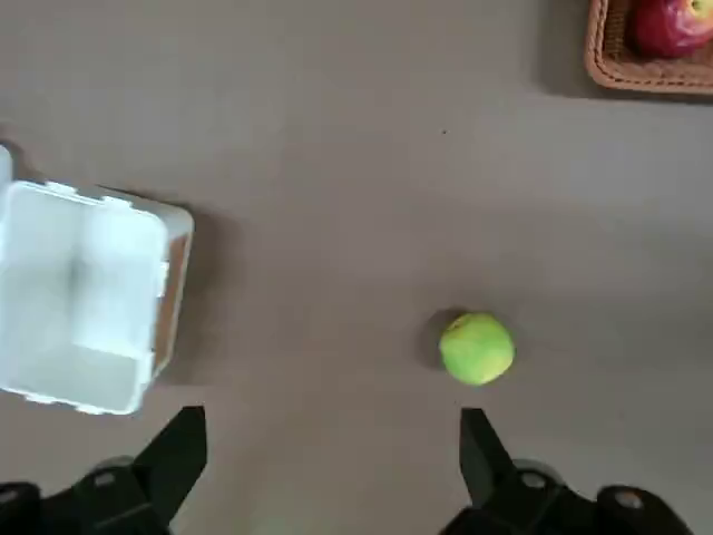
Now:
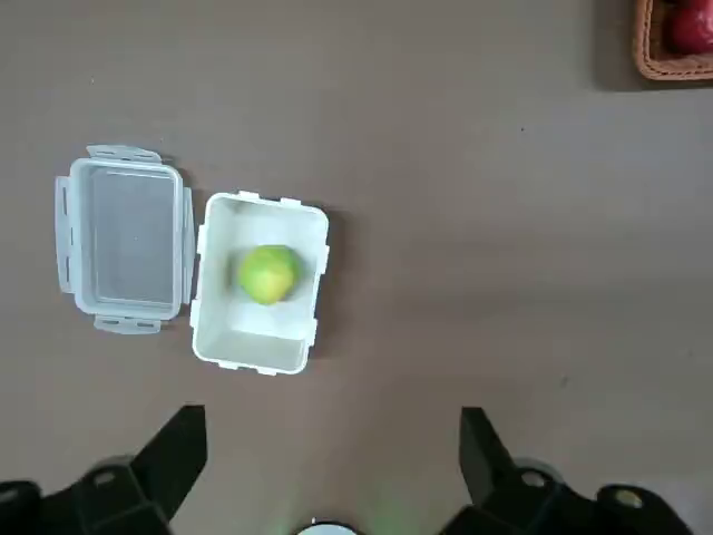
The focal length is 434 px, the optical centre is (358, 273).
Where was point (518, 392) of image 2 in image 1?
[418, 442]
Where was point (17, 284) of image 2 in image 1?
out of view
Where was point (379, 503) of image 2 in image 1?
out of view
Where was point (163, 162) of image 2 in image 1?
out of view
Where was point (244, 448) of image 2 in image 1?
hidden
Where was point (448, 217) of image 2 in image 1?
[345, 232]
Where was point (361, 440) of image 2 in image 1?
[231, 481]
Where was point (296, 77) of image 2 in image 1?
[158, 36]
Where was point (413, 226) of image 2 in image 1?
[302, 240]
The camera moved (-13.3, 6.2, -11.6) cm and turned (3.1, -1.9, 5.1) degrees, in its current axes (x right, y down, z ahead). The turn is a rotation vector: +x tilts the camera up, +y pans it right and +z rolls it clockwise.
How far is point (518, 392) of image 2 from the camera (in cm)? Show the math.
Same point in image 1: (418, 442)
Lens distortion: small
With the camera's turn undone = (418, 442) rotated by (-3.1, 1.9, -5.1) degrees = (451, 464)
Shift in y = 464 - 392 = 72 px
Pixels from centre = 464 - 273 = 191 px
Depth = (focal length * move down - pixels from centre * move ahead) / shift = (434 * 6.2 - 191 * (-11.6)) / 72 = (2690.8 - (-2215.6)) / 72 = 4906.4 / 72 = 68.1 cm
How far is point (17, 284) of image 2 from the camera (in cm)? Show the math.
Same point in image 1: out of view, so can't triangulate
Depth ~ 64.1 cm
